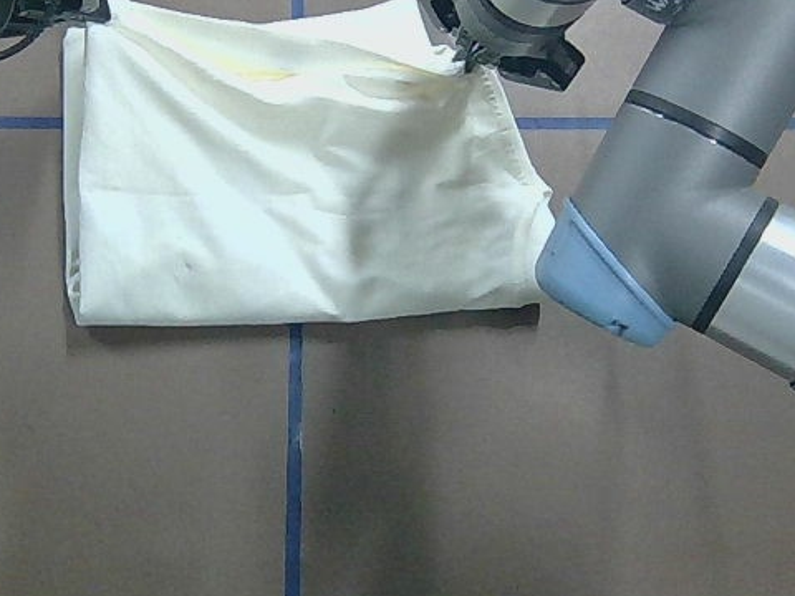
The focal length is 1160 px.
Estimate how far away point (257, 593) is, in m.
0.770
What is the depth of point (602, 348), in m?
0.838
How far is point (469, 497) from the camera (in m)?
0.796
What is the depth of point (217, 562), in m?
0.783
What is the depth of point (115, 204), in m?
0.825
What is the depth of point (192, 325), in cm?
83.1
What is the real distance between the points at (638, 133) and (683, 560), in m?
0.360
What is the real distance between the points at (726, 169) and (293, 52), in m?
0.388
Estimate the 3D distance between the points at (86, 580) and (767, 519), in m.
0.464
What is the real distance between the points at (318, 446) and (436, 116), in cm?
25.8
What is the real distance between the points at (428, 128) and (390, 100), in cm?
3.9
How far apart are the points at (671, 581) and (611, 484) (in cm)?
7.4
